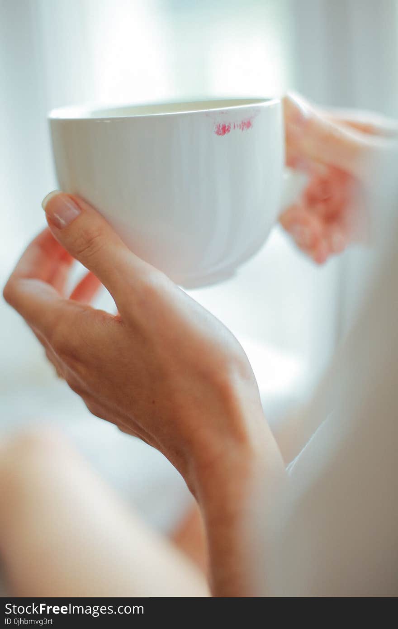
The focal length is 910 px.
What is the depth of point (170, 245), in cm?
40.0
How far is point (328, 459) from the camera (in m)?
0.34
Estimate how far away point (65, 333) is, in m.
0.42
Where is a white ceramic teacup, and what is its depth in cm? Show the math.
Position in the image: (179, 178)
Edges: (53, 146), (283, 204)
Span in pixels = sqrt((283 - 53)^2 + (204 - 146)^2) = 237 px
Physical span ≈ 10.2 cm
Distance = focal length * physical span / span in pixels = 910 * 10.2 / 237 = 39.2 cm
